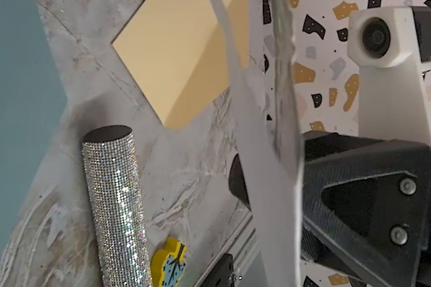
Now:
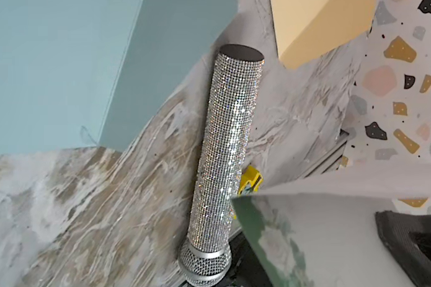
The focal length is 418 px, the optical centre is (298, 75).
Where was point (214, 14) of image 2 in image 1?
[64, 107]
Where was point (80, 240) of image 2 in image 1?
out of view
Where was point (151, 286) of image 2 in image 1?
out of view
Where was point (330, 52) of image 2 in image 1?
[225, 99]
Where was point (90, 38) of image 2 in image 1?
out of view
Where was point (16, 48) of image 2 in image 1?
out of view
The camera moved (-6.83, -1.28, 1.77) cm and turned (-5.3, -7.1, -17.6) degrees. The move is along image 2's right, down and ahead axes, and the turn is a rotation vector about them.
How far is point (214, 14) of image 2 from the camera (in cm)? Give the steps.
Match in image 1: (64, 107)
Lens distortion: small
Corrected for the turn = (64, 107) rotated by (5.3, 7.1, 17.6) degrees = (133, 7)
Shift in x = 133 - 214 = -81 px
Pixels from centre = 133 - 298 = -165 px
Depth = (focal length * move right - pixels from centre * move ahead) / shift = (418 * (-6.83) - (-165) * 1.77) / (-81) = (-2854.94 - (-292.05)) / (-81) = -2562.89 / (-81) = 31.6 cm
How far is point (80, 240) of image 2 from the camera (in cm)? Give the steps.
Match in image 1: out of view, so can't triangulate
Estimated depth: about 29.8 cm
